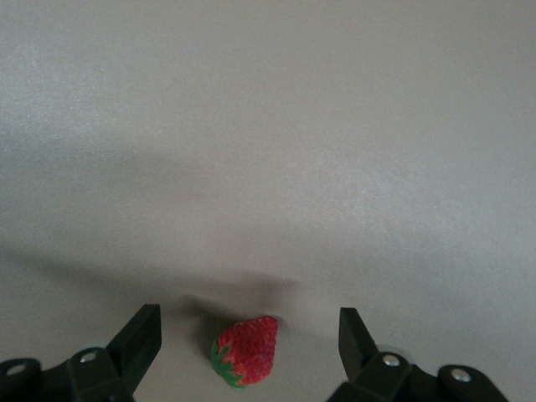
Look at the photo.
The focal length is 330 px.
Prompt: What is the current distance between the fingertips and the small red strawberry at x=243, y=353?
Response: I'd put it at 13 mm.

